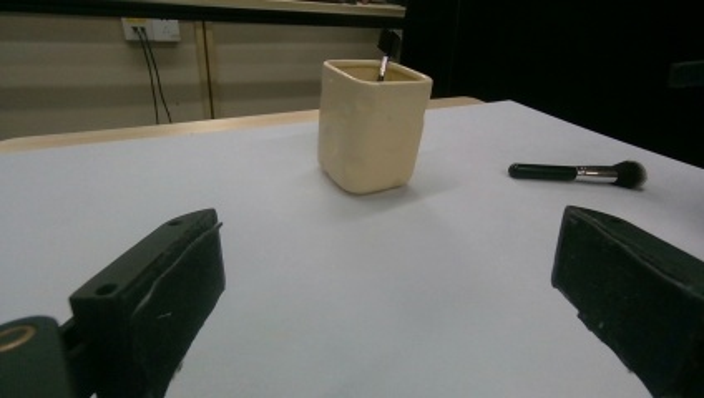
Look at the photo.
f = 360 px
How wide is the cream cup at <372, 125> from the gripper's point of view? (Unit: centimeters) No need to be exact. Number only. 10
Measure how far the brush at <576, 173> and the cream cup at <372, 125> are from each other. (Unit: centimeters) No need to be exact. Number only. 27
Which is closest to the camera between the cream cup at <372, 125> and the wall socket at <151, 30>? cream cup
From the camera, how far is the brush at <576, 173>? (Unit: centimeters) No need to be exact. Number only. 42
